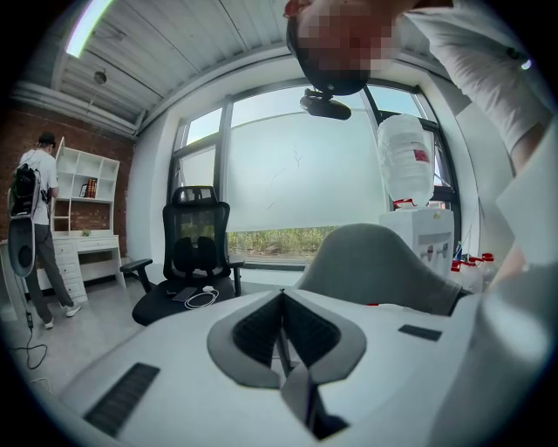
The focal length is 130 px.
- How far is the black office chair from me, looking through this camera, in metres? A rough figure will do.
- 0.8 metres.
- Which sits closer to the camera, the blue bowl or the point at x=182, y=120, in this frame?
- Blue bowl not found.
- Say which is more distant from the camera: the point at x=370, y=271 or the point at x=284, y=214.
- The point at x=284, y=214.
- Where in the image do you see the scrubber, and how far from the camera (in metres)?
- Not in view.
